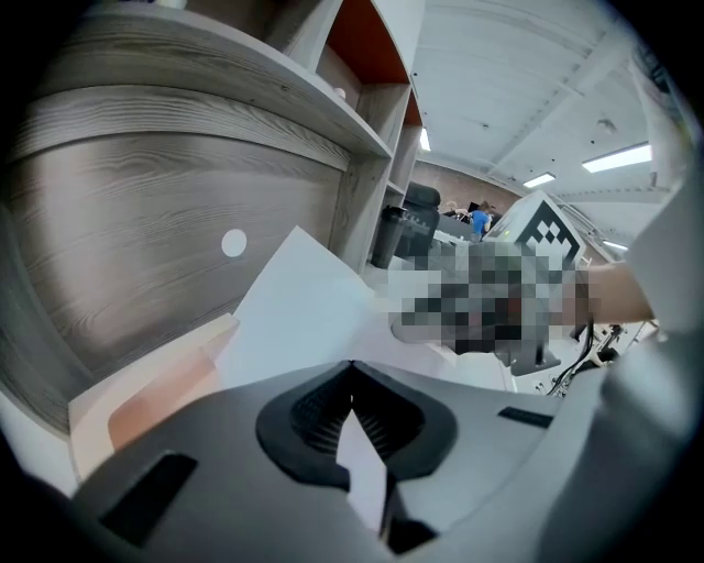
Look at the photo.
Q: please estimate depth for the surface at 464,151
(Unit: mm) Answer in JSON.
A: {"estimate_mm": 3045}
Q: What depth does the camera see the surface at 334,161 at in mm? Answer in JSON.
A: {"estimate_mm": 354}
Q: need distance the surface at 442,172 to the surface at 311,223
(Unit: mm) Answer in JSON.
A: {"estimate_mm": 5661}
Q: Measure the surface at 224,297 to the surface at 464,151, straight line. (Unit: mm) Answer in JSON.
A: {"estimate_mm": 5284}
Q: Quick one: depth of the surface at 224,297 in mm? Answer in JSON.
A: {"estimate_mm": 267}
Q: Please tell me the depth of the surface at 442,172 as seen from the camera. (Unit: mm) Answer in JSON.
A: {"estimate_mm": 4140}
Q: Give me the direct distance from the surface at 334,161 to the surface at 245,187. (Unit: mm) Answer in JSON.
A: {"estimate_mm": 234}
